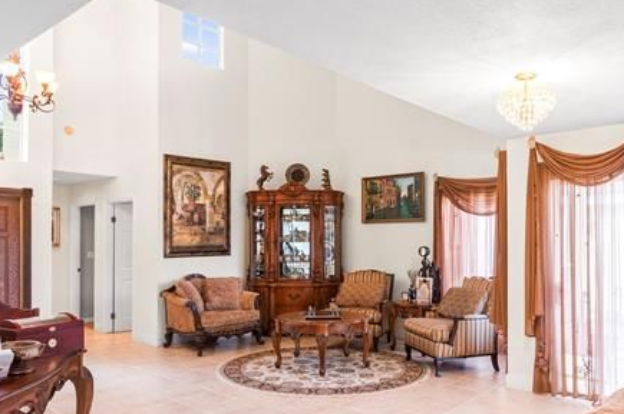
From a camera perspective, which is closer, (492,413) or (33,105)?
(492,413)

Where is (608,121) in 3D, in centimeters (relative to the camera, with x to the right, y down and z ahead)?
(245, -70, 413)

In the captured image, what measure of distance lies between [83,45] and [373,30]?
565 centimetres

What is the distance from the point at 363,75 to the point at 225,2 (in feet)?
3.85

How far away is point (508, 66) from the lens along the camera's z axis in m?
2.95

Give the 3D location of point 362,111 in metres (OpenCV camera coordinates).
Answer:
(0.76, -1.40, 7.55)

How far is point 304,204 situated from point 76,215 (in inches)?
148

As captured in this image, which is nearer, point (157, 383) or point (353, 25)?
point (353, 25)

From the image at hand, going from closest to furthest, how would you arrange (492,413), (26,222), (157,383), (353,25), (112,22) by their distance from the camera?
(353,25) → (492,413) → (157,383) → (26,222) → (112,22)

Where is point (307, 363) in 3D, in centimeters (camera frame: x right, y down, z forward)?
(-4, 179, 567)

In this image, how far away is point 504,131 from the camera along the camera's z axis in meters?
4.56

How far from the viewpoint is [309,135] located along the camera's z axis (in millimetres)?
7897

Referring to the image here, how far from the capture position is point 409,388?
4699 millimetres

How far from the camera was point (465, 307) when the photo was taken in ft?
18.7

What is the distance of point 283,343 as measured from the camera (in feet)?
22.8

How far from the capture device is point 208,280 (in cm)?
694

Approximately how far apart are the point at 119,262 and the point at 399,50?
6.20m

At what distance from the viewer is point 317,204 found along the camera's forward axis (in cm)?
736

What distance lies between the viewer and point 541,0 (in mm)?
2173

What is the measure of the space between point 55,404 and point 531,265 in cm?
438

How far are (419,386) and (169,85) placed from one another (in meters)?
5.09

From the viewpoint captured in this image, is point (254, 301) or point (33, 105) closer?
point (33, 105)

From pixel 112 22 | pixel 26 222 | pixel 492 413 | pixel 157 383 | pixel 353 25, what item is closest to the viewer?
pixel 353 25
